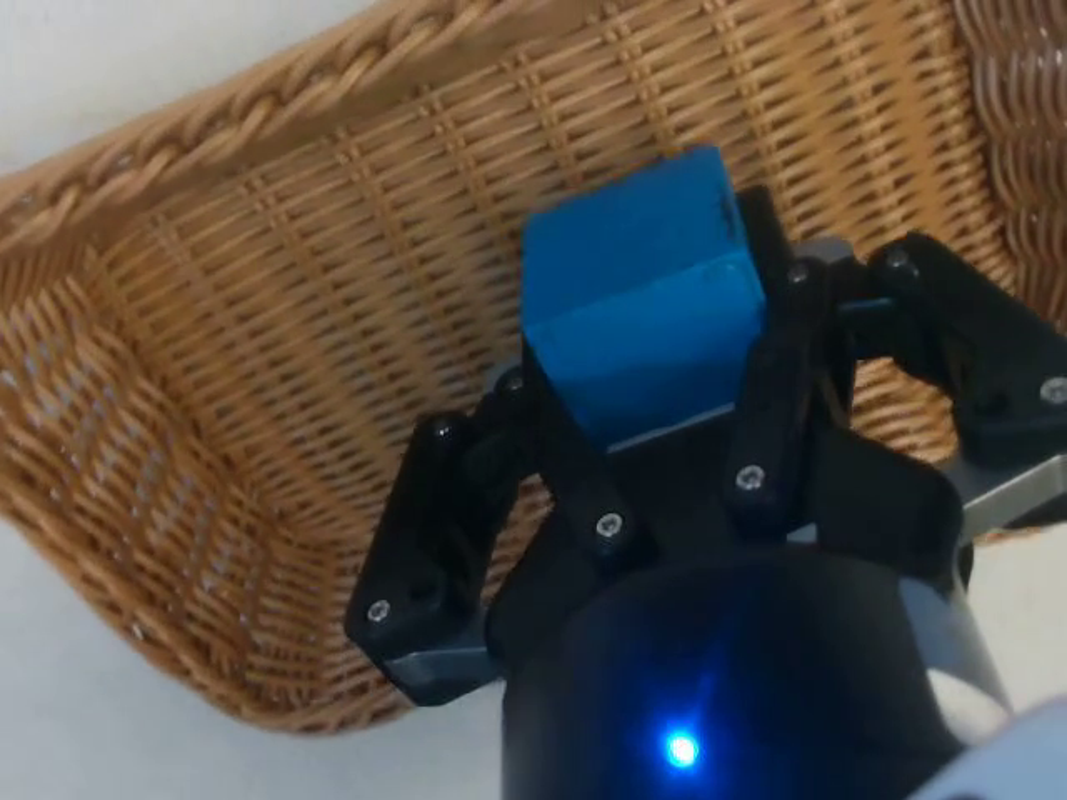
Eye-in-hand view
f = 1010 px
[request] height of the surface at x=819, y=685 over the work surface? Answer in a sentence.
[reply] Its height is 0.197 m.
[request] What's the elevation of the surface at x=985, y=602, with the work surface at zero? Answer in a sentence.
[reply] Its height is 0.000 m.
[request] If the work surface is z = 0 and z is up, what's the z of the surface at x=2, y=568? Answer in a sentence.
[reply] It's 0.000 m up.
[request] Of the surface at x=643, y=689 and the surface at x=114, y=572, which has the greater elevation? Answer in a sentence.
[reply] It's the surface at x=643, y=689.
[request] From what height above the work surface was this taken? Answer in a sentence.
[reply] The camera is at 0.268 m.
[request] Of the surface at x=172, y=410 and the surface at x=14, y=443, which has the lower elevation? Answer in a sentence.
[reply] It's the surface at x=172, y=410.
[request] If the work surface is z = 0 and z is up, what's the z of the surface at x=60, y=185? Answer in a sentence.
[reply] Its height is 0.060 m.
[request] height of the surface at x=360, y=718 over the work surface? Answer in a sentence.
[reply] It's 0.061 m up.
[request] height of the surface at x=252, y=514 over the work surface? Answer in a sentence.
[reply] It's 0.017 m up.
